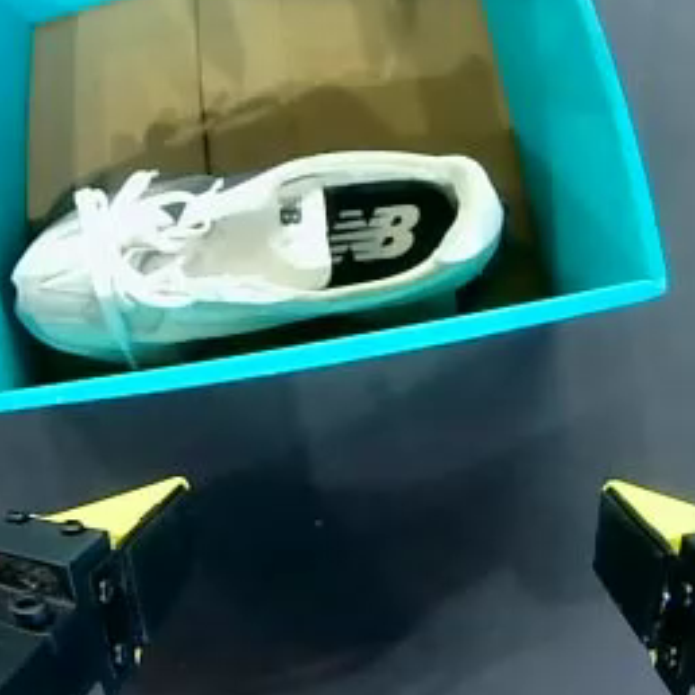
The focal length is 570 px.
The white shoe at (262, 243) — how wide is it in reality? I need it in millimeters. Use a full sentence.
The estimated width of the white shoe at (262, 243) is 75 millimeters.
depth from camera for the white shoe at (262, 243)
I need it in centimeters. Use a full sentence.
The z-distance from the camera to the white shoe at (262, 243) is 26.2 centimeters.
